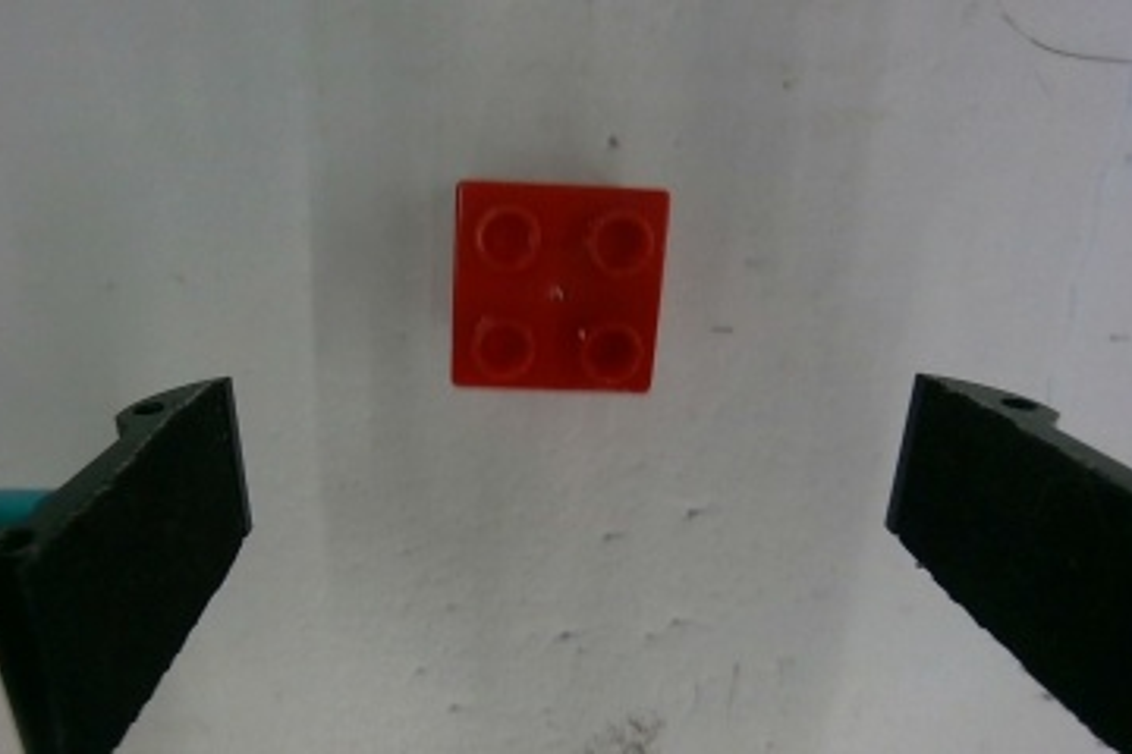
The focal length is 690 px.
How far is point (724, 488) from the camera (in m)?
0.155
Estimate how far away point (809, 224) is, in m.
0.139
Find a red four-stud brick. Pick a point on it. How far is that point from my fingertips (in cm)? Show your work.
Where the fingertips would meet: at (546, 416), depth: about 11.2 cm
Red four-stud brick: at (554, 287), depth: about 9.9 cm
Ahead = object depth - fingertip depth = 9.9 - 11.2 = -1.3 cm
Right of the fingertips: about 0.0 cm
Down from the fingertips: about -1.9 cm
Straight-line distance = sqrt(ahead^2 + right^2 + down^2) = sqrt((-1.3)^2 + 0.0^2 + (-1.9)^2) = 2.3 cm
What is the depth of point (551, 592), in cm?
16.2
